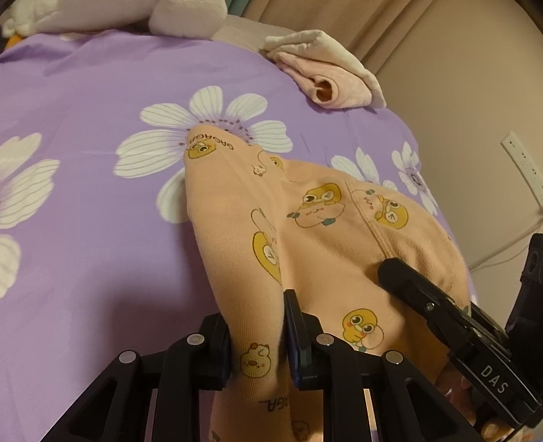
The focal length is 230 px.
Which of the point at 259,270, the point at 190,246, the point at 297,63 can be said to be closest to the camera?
the point at 259,270

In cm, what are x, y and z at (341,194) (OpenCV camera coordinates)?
(5.5, -2.1, 17.6)

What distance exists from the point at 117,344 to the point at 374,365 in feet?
0.51

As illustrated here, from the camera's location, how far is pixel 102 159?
0.19 metres

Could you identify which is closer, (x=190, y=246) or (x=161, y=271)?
(x=161, y=271)

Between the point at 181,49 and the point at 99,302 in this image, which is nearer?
the point at 99,302

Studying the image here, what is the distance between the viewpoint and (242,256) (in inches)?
4.04

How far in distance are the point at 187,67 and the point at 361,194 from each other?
34.5 centimetres

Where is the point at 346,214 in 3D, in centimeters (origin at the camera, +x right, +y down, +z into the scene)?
(5.3, -0.5, 15.9)

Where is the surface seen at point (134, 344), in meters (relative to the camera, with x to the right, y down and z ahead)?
(-0.094, 0.083, 0.121)

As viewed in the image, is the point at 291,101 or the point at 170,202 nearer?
the point at 170,202

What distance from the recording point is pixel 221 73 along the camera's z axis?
33.5 cm

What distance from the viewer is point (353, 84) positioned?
0.40 metres

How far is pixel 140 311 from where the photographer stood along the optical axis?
136 millimetres

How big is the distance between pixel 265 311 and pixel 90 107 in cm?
33.0

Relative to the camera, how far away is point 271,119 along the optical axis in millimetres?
348

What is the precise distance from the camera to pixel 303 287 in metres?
0.13

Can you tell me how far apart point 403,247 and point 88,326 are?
22.1 cm

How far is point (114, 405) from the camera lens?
0.118 feet

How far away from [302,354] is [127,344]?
0.13m

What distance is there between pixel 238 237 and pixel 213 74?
34.9 cm

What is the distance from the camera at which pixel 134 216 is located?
0.574 ft

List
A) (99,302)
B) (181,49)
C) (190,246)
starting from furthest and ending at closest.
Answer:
(181,49) > (190,246) > (99,302)
